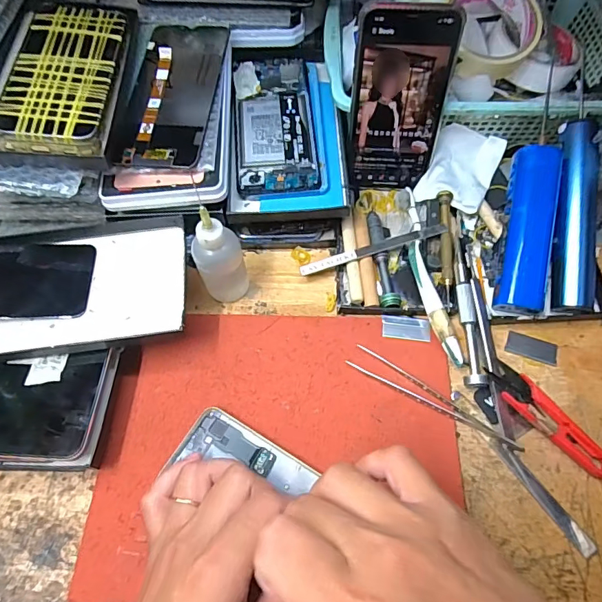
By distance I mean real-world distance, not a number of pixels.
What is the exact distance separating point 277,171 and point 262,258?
0.077m

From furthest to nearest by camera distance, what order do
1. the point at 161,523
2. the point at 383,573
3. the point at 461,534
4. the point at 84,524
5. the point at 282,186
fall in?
the point at 282,186
the point at 84,524
the point at 161,523
the point at 461,534
the point at 383,573

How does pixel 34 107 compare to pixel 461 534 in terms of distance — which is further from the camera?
pixel 34 107

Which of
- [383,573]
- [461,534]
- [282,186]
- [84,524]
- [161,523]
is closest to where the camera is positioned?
[383,573]

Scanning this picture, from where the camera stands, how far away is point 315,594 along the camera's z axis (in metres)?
0.170

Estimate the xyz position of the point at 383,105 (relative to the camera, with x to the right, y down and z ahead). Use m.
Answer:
(0.067, -0.160, 0.370)

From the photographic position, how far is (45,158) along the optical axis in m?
0.324

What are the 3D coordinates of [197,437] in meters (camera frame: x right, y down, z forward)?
(-0.074, 0.098, 0.323)

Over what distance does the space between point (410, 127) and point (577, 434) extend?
26.9 cm

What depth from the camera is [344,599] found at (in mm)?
166

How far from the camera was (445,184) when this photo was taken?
40.5cm

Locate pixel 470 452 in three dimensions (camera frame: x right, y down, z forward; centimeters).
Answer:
(12.1, 10.9, 32.4)

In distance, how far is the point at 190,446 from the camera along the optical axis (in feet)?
1.050

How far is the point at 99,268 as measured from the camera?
0.358 meters

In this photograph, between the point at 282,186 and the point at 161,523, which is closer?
the point at 161,523

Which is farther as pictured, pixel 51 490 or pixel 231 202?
pixel 231 202

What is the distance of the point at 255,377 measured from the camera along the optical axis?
13.75 inches

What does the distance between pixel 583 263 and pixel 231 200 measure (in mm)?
286

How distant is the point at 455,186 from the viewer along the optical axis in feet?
1.324

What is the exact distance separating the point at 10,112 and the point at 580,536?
19.47 inches

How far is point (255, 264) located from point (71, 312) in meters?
0.152

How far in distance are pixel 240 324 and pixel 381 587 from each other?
233 millimetres

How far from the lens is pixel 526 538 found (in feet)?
0.980
